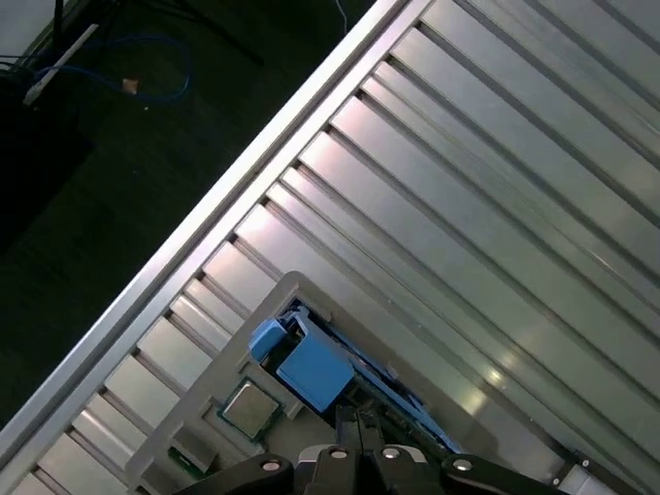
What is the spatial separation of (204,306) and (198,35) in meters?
1.11

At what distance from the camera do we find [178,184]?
3.758 feet

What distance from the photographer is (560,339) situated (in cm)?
33.0

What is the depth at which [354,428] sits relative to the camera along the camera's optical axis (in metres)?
0.14

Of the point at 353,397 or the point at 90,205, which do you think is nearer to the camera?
the point at 353,397

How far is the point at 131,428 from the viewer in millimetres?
319

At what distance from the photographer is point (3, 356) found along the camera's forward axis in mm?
1121

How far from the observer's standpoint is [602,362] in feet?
1.08

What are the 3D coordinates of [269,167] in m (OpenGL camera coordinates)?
(-0.049, 0.069, -0.333)

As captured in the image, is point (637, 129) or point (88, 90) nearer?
point (637, 129)

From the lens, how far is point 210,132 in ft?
3.79

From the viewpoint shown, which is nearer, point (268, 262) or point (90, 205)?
point (268, 262)

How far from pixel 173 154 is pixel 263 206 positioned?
0.93 meters

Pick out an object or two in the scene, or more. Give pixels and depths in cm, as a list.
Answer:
- bracket (309, 369): 16.9 cm

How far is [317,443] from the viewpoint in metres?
0.31

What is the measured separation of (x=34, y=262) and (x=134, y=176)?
36.8 centimetres

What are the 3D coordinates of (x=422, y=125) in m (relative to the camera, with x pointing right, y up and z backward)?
(0.076, 0.105, -0.337)

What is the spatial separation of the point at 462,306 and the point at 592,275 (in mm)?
111
